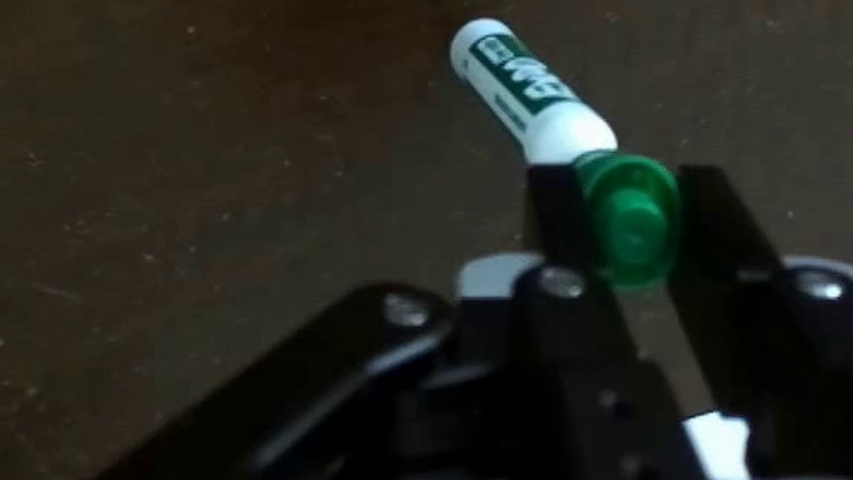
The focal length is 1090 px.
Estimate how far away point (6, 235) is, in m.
0.294
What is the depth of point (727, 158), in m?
0.312
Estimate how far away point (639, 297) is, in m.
0.319
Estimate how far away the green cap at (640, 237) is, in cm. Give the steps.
Real size ≈ 2.0 cm
Endpoints: (619, 153), (652, 285)
Size in the image = √((652 - 619)² + (285 - 153)²) = 136 px
Depth = focal length × real size / size in the image = 1090 × 2.0 / 136 = 16.0 cm
